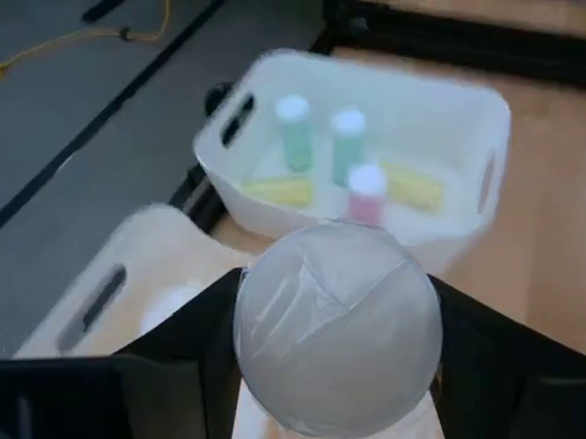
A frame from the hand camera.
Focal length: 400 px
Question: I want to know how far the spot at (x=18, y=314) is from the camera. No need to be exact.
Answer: 41 in

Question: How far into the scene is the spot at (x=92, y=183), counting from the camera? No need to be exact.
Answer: 50 in

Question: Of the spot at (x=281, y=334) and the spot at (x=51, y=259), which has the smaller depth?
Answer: The spot at (x=281, y=334)

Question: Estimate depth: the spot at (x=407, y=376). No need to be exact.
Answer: 3 in

